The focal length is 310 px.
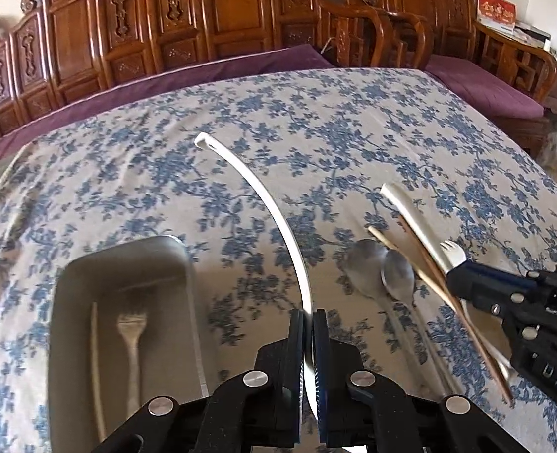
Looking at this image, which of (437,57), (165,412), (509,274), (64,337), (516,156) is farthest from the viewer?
(437,57)

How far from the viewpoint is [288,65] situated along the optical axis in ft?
3.07

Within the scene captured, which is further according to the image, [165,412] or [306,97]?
[306,97]

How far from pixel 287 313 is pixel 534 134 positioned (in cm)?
124.4

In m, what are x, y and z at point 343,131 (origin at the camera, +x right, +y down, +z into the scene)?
(0.090, -0.135, 0.412)

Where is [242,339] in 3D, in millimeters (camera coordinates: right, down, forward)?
(-29, 85, 220)

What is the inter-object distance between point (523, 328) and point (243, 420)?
12.0 cm

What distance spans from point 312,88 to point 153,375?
52.0 centimetres

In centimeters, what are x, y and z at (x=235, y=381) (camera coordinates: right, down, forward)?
(-1.3, 4.3, 7.7)

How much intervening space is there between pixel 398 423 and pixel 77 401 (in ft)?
0.74

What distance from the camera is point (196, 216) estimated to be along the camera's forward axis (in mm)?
312

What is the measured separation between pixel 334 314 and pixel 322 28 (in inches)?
46.41

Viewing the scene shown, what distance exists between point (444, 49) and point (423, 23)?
71.6 centimetres

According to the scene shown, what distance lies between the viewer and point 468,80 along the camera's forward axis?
848 mm

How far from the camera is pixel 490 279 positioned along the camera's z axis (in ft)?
0.43

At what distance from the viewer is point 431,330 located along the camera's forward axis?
8.27 inches

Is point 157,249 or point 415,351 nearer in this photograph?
point 415,351

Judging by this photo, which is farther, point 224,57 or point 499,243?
point 224,57

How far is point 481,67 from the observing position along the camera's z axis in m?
1.10

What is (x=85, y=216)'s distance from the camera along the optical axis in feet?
1.07

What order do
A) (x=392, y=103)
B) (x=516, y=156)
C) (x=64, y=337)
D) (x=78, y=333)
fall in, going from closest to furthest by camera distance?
1. (x=64, y=337)
2. (x=78, y=333)
3. (x=516, y=156)
4. (x=392, y=103)

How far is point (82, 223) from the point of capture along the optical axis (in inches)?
12.60

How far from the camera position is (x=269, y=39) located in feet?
3.49
